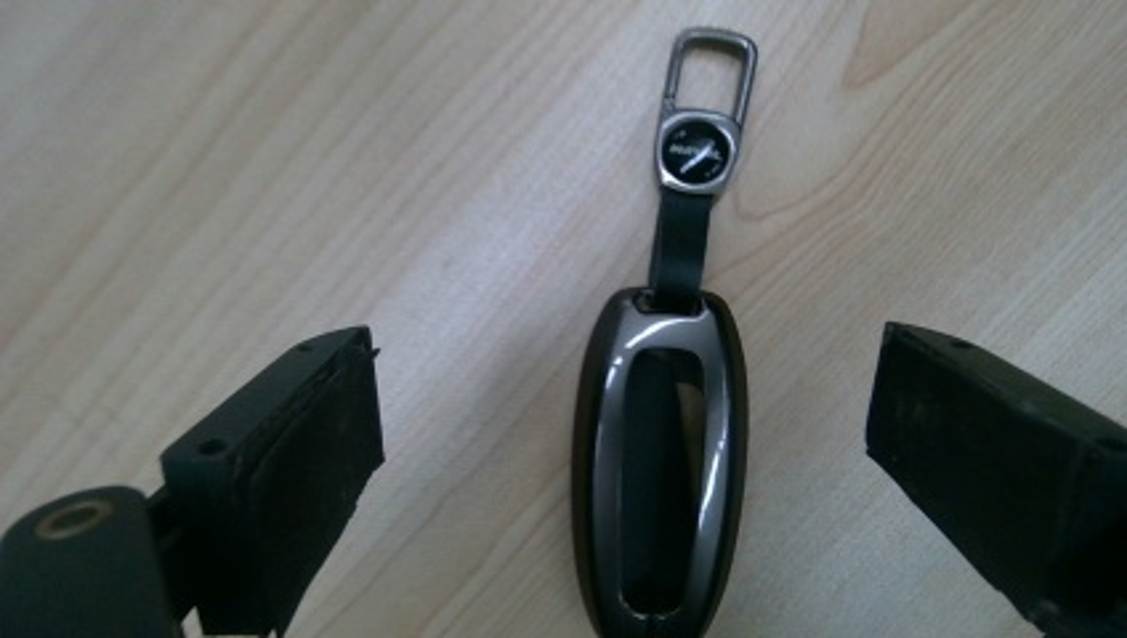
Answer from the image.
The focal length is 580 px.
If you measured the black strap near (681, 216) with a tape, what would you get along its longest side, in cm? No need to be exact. It's about 3 centimeters long.
